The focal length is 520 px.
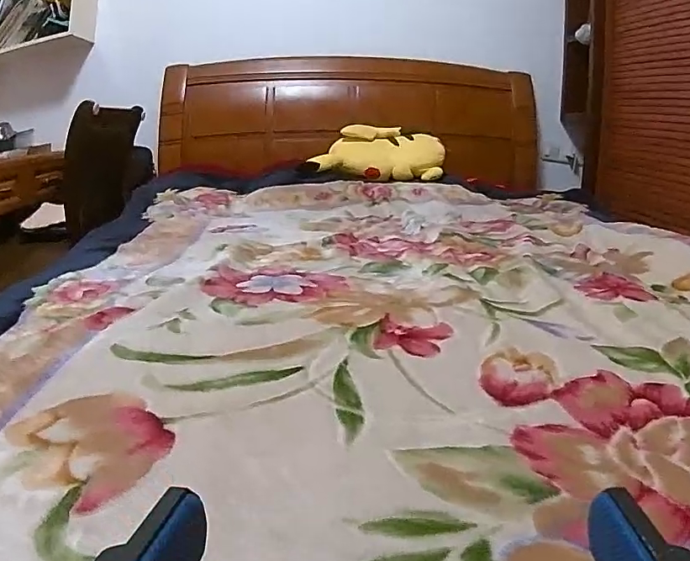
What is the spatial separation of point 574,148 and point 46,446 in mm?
2105

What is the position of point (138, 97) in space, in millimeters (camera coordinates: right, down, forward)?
(-794, -717, 1807)

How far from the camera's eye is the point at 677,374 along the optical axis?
1.409ft

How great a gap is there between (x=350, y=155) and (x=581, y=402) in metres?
1.36

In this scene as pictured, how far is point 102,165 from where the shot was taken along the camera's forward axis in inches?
48.69

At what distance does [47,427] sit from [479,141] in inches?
70.32

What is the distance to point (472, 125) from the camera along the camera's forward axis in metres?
1.85

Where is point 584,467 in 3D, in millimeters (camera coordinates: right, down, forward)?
(158, 120, 302)

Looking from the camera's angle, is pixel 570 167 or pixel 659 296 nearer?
pixel 659 296

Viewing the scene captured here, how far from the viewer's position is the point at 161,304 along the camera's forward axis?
0.62m

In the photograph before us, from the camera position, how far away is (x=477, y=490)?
0.939 feet

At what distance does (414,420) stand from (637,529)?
29.8 centimetres

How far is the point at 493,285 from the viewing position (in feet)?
2.32

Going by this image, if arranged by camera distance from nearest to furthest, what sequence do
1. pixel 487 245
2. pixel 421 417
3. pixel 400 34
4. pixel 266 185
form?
1. pixel 421 417
2. pixel 487 245
3. pixel 266 185
4. pixel 400 34

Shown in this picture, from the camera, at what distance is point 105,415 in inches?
14.44

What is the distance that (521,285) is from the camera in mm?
707

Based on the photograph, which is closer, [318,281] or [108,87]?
[318,281]

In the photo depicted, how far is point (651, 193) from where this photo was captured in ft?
4.33

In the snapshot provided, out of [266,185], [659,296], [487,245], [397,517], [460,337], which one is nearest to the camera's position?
[397,517]

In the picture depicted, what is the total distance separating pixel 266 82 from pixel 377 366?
1.58 m

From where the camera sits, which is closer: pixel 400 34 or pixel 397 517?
pixel 397 517

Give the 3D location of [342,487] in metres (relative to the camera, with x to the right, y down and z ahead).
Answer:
(-0.003, 0.122, 0.291)

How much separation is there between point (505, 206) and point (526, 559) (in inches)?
53.75
